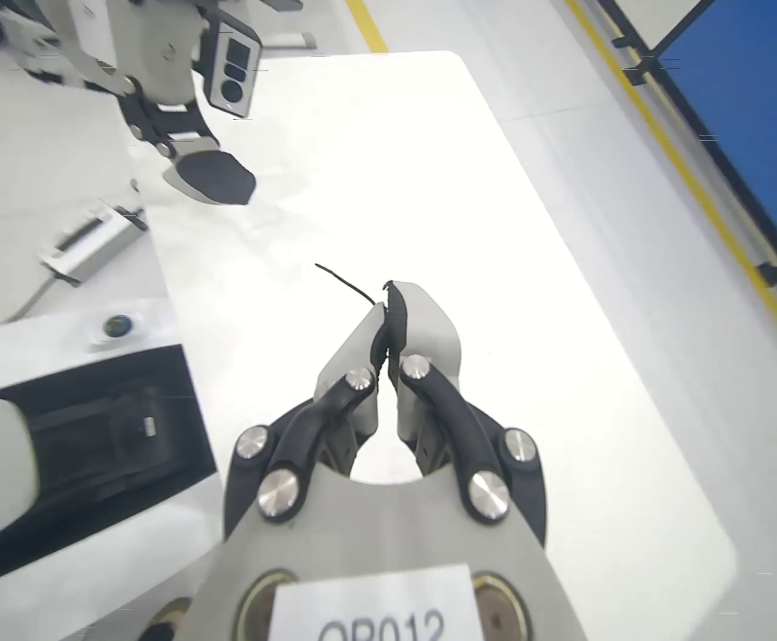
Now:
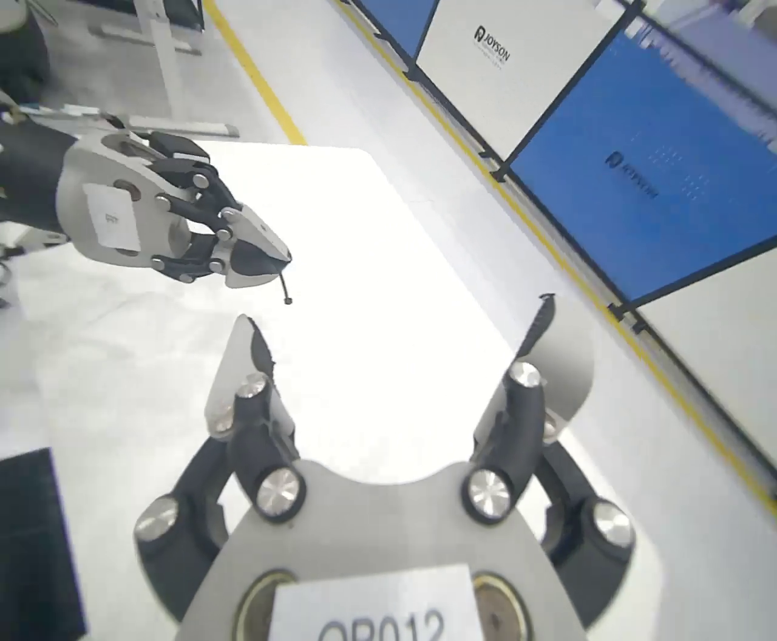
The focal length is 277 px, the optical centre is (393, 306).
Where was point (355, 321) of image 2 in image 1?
[427, 267]
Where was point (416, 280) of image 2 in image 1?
[500, 224]
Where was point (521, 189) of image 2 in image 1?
[666, 93]
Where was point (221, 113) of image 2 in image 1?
[299, 19]
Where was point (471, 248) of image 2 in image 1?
[575, 181]
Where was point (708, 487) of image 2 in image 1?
out of view
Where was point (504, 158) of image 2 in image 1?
[651, 45]
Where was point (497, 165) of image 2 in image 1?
[638, 58]
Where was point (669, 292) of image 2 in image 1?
out of view
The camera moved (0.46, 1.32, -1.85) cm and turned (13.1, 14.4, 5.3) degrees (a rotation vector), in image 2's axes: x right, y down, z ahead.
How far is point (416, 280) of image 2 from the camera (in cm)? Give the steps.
Match in image 1: (500, 224)
Lens distortion: small
Without the rotation = (500, 224) rotated by (-13.1, -14.4, -5.3) degrees = (418, 287)
Disparity in y = 287 − 280 = 7 px, too small to triangulate
Depth by eye ≈ 51.5 cm
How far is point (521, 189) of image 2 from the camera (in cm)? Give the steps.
Match in image 1: (666, 93)
Lens distortion: small
Without the rotation = (666, 93) rotated by (-13.1, -14.4, -5.3) degrees = (520, 190)
Disparity in x = 520 − 521 = -1 px, too small to triangulate
Depth by eye ≈ 221.9 cm
